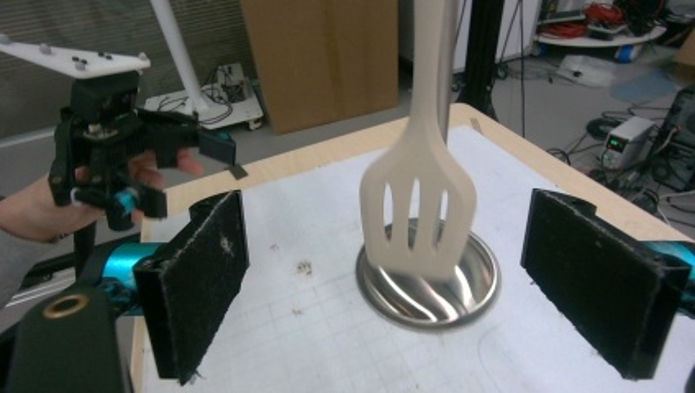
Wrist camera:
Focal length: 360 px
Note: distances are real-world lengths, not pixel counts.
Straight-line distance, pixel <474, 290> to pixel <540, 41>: 2.73 metres.
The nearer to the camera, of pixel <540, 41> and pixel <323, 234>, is pixel <323, 234>.
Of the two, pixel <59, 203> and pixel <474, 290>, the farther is pixel <474, 290>.
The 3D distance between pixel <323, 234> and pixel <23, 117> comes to 2.58 metres.
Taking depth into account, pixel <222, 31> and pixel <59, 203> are 2.35 metres apart.
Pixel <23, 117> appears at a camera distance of 2.10 metres.
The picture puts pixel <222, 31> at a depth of 2.25 metres.
